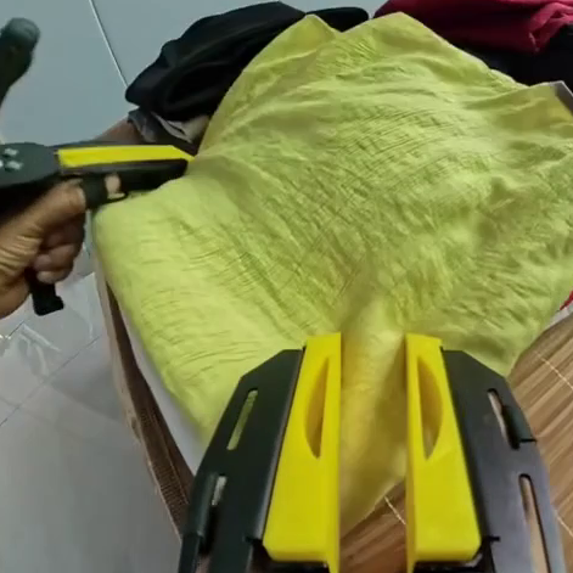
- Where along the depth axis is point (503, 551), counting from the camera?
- 4.1cm
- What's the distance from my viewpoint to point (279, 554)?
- 5.4cm
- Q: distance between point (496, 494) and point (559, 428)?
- 19.6cm
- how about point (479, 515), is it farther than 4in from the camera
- no
